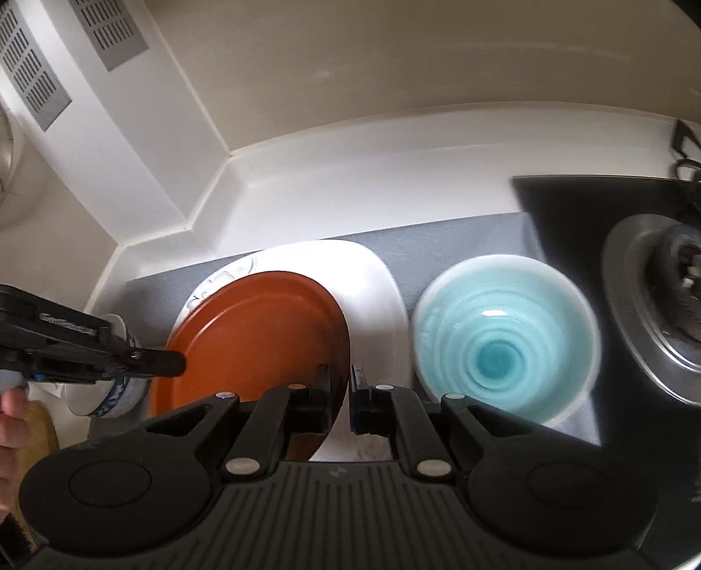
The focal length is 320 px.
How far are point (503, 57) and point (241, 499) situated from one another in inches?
16.99

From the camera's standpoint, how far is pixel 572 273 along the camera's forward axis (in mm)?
224

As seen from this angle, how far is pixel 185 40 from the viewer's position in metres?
0.285

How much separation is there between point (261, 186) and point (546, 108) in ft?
1.341

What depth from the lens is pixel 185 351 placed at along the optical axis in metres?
0.208

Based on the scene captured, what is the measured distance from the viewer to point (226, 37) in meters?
0.287

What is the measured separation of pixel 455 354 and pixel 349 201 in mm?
220

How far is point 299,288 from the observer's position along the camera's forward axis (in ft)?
0.638

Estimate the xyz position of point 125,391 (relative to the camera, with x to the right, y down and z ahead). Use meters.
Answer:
(-0.207, 0.100, 0.260)

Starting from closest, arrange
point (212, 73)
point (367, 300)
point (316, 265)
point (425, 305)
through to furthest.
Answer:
point (425, 305)
point (367, 300)
point (316, 265)
point (212, 73)

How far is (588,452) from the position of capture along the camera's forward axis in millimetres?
49

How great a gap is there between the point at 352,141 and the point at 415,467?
40.4 cm

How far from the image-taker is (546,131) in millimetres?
313

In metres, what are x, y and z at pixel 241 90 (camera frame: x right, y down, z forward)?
(-0.124, -0.258, 0.353)

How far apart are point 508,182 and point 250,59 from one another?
1.105ft

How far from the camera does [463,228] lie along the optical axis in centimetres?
28.2

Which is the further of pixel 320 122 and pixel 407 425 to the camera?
pixel 320 122

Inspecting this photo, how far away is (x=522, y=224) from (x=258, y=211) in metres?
0.318

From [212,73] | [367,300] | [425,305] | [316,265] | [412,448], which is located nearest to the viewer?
[412,448]

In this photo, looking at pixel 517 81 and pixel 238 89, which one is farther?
pixel 238 89

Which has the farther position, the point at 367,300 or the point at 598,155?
the point at 598,155

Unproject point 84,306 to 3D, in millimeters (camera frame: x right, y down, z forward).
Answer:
(-342, 22, 344)

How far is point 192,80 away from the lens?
1.101 feet
